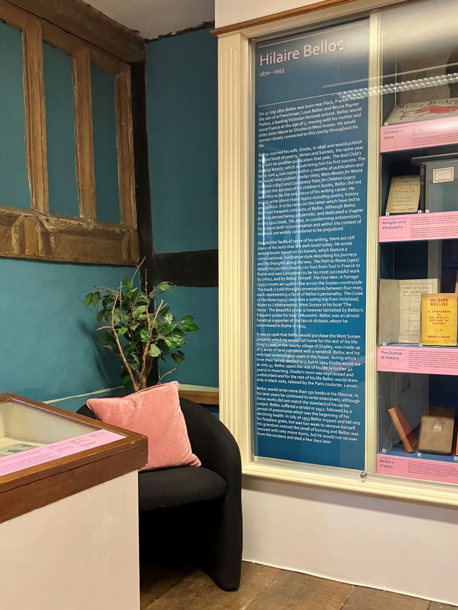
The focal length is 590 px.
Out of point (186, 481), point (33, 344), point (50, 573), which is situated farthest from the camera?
point (33, 344)

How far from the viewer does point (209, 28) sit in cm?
339

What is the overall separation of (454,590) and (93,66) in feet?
10.3

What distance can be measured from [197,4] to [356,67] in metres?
1.10

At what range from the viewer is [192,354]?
3476 mm

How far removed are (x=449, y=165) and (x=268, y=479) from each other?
158 cm

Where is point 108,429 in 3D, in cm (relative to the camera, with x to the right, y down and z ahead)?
(-40, 42, 196)

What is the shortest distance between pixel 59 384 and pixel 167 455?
2.74ft

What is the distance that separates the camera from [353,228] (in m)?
2.57

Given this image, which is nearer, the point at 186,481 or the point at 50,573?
the point at 50,573

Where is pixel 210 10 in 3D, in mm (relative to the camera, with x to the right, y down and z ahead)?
(-102, -1593, 3269)

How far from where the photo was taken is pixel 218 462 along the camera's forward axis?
2520mm

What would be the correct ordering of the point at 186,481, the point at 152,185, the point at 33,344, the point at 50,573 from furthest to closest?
the point at 152,185 → the point at 33,344 → the point at 186,481 → the point at 50,573

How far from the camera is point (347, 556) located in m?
2.58

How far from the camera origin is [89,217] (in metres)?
3.21

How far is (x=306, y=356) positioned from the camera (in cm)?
268

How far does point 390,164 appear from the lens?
8.51 ft

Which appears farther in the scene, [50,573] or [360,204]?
[360,204]

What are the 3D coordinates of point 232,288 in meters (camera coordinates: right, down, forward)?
(0.02, -0.08, 2.79)

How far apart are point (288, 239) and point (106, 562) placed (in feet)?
5.21

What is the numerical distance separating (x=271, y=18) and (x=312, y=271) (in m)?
1.12

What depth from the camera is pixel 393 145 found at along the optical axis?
2501 mm

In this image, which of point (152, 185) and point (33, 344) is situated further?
point (152, 185)
